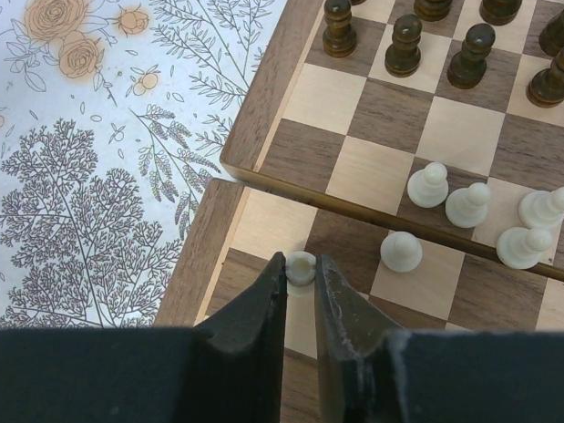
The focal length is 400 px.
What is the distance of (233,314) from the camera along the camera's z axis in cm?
8.8

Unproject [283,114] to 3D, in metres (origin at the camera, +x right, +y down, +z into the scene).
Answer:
(0.001, -0.044, 0.180)

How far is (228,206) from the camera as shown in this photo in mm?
174

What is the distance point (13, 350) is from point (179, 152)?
19.0 cm

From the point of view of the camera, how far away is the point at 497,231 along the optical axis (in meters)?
0.15

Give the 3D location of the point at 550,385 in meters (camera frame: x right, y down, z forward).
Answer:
(0.021, 0.014, 0.030)

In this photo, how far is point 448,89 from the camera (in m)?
0.17

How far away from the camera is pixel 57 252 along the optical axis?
215mm

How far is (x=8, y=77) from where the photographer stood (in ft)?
0.83

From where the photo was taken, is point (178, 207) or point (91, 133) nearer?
point (178, 207)

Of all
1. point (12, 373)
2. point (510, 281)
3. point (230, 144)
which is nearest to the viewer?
point (12, 373)

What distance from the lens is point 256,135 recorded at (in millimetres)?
180

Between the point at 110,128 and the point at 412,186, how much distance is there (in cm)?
17.0

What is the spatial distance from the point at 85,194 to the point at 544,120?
0.746 ft

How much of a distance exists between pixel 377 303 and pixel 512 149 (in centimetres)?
8.4

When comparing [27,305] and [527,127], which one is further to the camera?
[27,305]

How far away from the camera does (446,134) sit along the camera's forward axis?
0.16m

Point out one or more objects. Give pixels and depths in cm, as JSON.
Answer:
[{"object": "cream pawn", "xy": [301, 266], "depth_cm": 14.5}, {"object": "board", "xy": [256, 110], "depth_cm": 18.3}]
